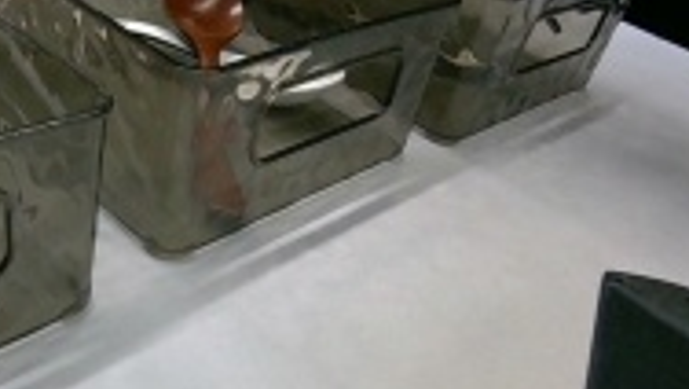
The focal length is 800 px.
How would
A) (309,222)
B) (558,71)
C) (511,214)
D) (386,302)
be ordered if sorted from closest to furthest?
1. (386,302)
2. (309,222)
3. (511,214)
4. (558,71)

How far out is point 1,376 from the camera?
22.1 cm

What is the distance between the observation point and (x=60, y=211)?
217 mm

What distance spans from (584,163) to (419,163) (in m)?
0.094

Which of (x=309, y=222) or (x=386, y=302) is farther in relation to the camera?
(x=309, y=222)

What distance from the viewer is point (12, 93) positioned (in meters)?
0.247

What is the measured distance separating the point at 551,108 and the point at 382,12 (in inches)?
5.49

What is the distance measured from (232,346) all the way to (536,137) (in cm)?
23.6

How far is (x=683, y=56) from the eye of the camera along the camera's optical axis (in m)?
0.593

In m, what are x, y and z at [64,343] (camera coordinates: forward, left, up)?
(0.238, 0.088, -0.046)

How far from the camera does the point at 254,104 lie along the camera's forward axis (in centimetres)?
26.9

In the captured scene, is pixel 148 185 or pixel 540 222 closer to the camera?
pixel 148 185

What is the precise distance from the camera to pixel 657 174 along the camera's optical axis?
434mm

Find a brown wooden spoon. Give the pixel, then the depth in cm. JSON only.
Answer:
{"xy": [203, 1], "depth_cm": 38.8}

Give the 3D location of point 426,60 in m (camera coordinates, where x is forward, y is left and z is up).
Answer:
(0.345, -0.032, 0.055)

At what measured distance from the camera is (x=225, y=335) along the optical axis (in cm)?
25.9

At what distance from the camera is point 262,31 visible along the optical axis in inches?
17.17

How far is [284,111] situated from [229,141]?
11.1cm
